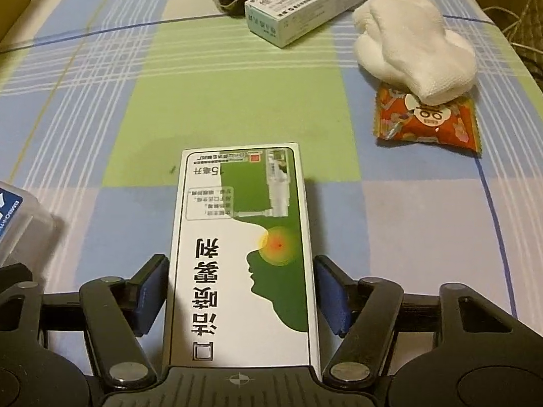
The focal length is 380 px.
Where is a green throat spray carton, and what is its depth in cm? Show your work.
Position in the image: (242, 256)
Opposite edges: (170, 252), (311, 257)
Span in pixels = √((311 - 170)² + (257 - 252)²) = 141 px
Actual span ≈ 5.0 cm
Distance = focal length · actual span / span in pixels = 380 · 5.0 / 141 = 13.5 cm
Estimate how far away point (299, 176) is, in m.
0.15
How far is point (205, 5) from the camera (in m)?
0.32
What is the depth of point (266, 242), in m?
0.13
